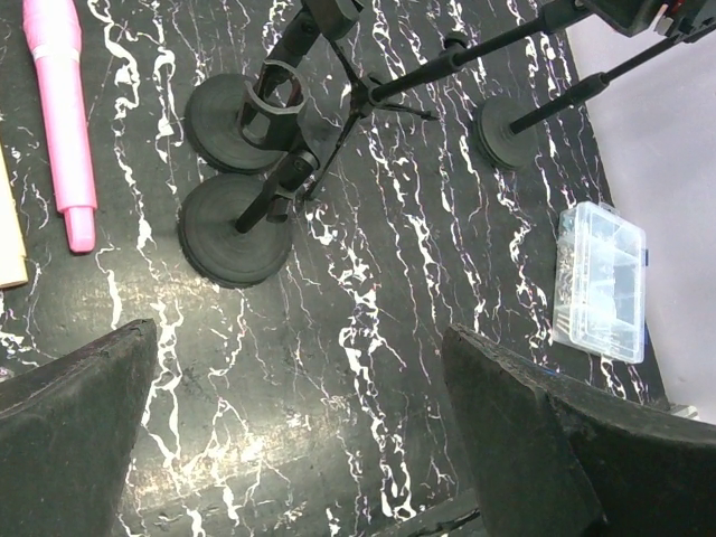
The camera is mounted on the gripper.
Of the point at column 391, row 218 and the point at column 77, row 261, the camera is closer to the point at column 77, row 261.
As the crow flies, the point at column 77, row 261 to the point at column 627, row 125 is 33 inches.
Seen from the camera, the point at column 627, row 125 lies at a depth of 32 inches.
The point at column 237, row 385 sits 18 inches from the camera.
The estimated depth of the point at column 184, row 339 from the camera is 17 inches.
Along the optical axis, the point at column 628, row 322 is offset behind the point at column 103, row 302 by 13 inches.
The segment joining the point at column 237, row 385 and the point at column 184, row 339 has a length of 3 inches.
